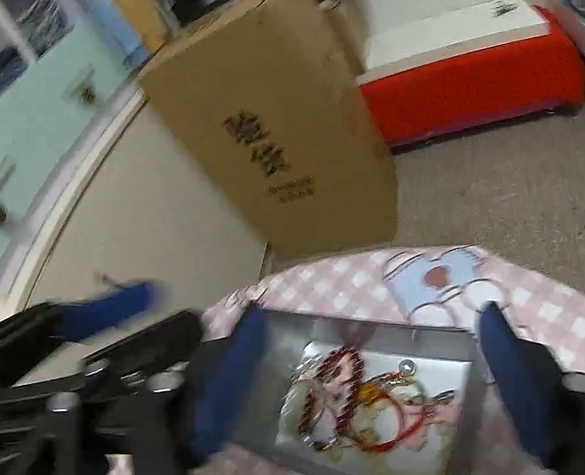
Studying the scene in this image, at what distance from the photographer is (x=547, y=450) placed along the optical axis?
5.8 centimetres

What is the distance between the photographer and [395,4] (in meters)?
1.228

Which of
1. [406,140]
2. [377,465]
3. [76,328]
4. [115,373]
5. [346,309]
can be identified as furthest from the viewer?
[406,140]

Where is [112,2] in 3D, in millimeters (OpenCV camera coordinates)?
(-575, -663, 883)

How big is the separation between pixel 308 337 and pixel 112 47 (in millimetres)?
1085

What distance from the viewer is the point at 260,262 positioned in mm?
1349

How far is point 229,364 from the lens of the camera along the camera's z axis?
0.314 feet

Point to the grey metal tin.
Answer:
[459,364]

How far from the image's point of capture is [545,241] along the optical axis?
91.4cm

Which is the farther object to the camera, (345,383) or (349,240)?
(349,240)

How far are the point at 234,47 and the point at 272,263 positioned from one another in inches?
32.22

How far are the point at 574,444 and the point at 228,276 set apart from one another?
1.168 m

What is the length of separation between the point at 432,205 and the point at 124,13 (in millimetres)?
1175

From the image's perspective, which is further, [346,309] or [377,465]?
[346,309]

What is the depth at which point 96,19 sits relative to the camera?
891 millimetres

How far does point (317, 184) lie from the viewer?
1094 mm

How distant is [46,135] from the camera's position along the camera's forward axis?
31.06 inches

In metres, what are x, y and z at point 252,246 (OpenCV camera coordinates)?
(-0.140, 0.031, 1.324)
